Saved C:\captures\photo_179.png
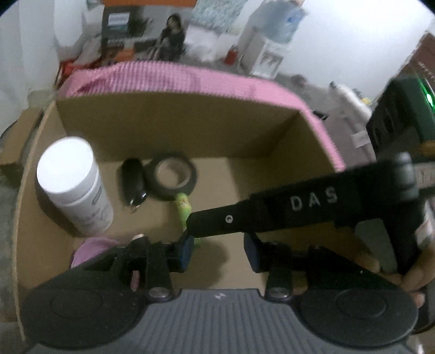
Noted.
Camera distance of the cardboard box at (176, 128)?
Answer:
0.236m.
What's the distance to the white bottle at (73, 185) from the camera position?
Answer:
0.118m.
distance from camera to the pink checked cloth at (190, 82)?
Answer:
0.375m.
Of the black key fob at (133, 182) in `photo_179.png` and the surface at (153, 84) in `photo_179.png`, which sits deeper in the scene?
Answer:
The surface at (153, 84) in `photo_179.png`.
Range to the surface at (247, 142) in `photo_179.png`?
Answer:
0.293m.
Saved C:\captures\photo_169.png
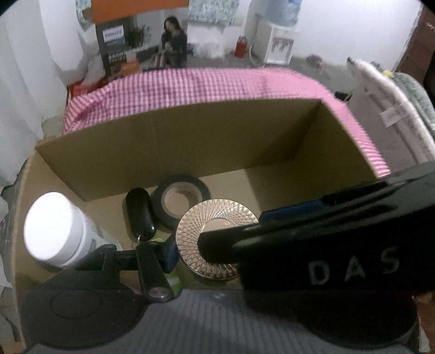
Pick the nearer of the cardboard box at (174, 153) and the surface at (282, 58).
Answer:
The cardboard box at (174, 153).
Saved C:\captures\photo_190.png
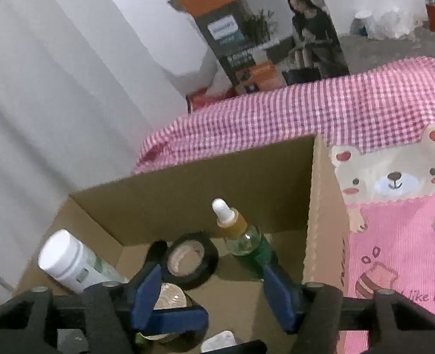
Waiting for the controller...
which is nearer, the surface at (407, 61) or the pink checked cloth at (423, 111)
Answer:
The pink checked cloth at (423, 111).
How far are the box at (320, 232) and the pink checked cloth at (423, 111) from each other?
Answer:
0.253m.
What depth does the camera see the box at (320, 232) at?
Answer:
0.178m.
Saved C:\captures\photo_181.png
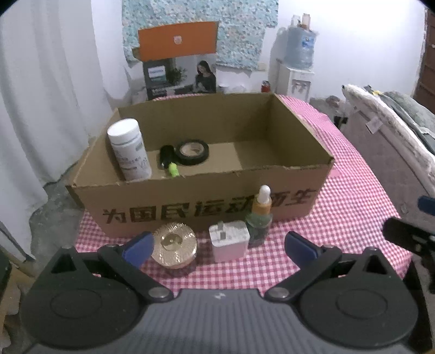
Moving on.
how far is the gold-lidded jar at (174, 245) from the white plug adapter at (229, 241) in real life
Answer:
0.063m.
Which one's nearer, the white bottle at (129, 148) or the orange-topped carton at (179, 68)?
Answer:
The white bottle.
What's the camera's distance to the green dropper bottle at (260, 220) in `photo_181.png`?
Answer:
0.225m.
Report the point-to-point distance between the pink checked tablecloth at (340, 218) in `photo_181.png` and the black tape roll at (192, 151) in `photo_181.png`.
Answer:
0.301m.
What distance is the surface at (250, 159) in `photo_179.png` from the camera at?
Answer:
0.329m.
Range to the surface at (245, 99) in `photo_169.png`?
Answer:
0.176m.
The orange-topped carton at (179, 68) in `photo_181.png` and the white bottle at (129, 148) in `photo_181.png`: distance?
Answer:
0.993m.
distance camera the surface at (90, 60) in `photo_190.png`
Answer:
1.357m.
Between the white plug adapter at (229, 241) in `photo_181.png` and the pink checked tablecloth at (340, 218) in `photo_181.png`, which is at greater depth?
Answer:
The pink checked tablecloth.
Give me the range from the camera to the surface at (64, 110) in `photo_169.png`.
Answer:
0.959m.
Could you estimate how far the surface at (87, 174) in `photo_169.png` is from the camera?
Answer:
0.188m.
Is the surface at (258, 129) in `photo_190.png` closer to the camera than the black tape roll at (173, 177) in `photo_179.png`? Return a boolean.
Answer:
False
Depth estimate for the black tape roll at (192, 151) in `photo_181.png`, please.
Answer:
0.400m.
